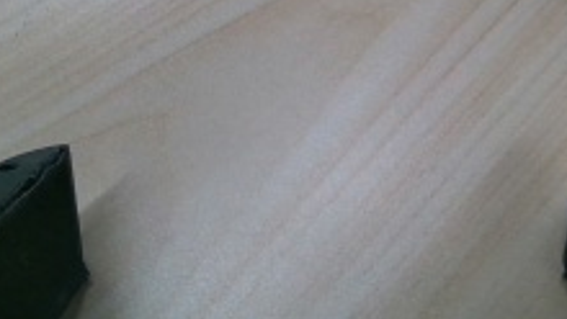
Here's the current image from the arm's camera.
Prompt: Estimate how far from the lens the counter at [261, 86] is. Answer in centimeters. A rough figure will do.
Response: 12 centimeters

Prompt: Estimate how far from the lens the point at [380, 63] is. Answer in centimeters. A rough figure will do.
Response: 12 centimeters

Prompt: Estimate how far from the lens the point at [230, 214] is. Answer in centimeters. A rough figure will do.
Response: 11 centimeters

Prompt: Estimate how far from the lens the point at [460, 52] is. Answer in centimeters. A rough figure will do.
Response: 12 centimeters

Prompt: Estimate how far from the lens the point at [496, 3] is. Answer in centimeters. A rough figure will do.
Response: 13 centimeters

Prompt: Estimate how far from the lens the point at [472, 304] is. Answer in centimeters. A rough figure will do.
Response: 10 centimeters

